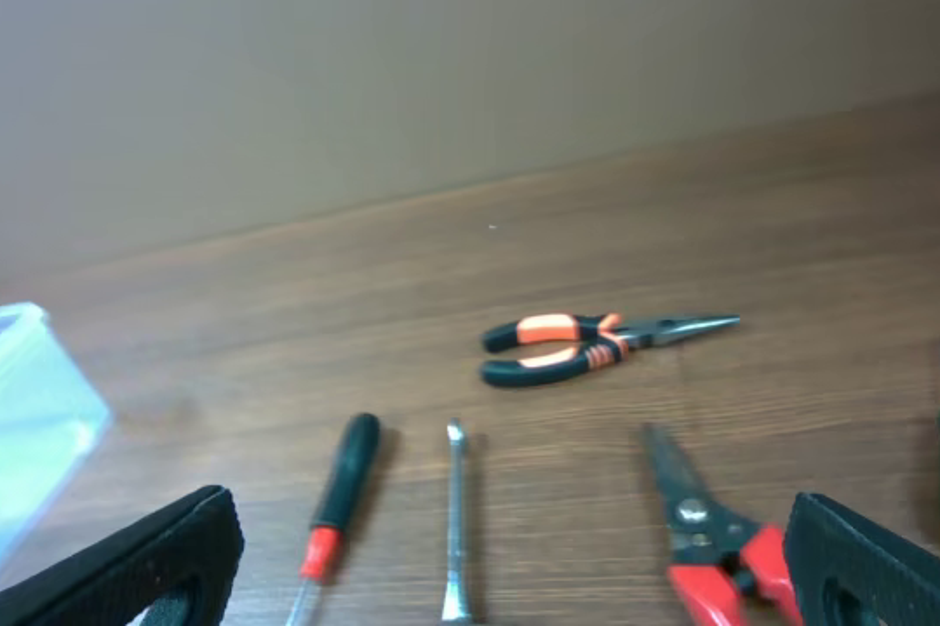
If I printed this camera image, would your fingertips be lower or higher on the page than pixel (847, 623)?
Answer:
higher
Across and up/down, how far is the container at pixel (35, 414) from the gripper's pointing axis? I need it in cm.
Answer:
left: 30.6 cm / down: 13.8 cm
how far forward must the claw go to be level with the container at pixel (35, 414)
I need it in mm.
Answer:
about 223 mm
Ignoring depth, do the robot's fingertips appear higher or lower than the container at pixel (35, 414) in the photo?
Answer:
lower
